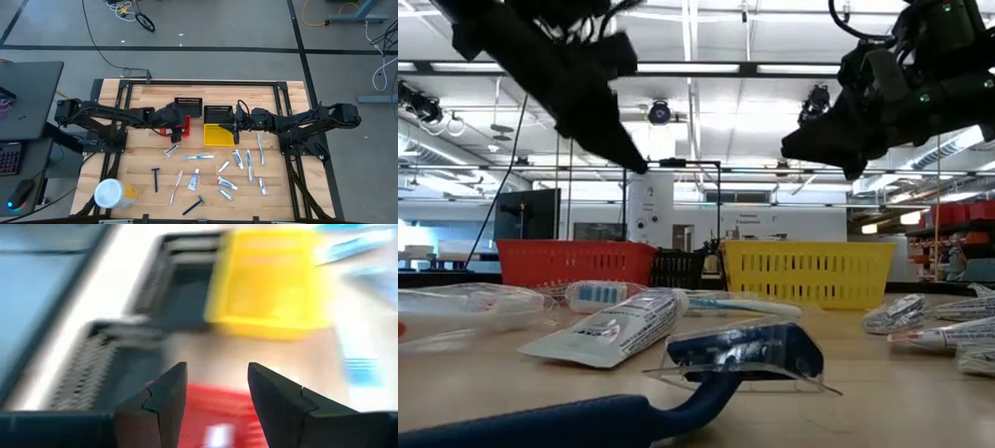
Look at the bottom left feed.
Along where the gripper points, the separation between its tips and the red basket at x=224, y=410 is 8 cm.
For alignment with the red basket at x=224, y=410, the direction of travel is right.
